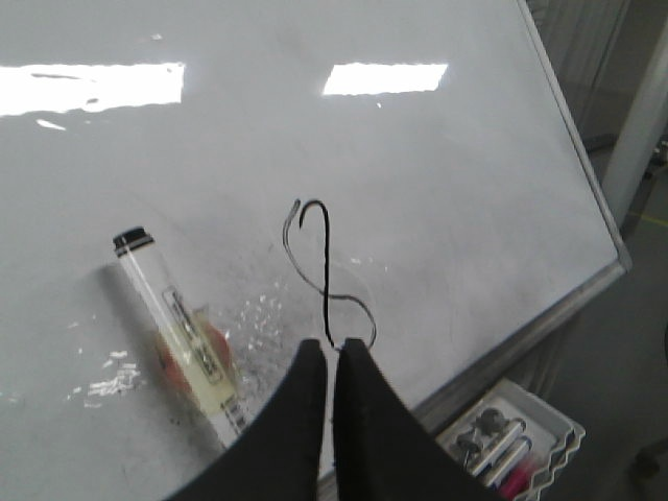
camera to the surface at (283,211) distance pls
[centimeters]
About 29.7 centimeters from the camera.
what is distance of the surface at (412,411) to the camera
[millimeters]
Depth: 321 millimeters.
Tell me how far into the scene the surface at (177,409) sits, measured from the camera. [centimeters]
Close to 22.7 centimeters.
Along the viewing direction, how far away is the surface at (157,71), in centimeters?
Roughly 26.4 centimeters.
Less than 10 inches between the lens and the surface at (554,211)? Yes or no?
No
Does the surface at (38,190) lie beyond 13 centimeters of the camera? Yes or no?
Yes
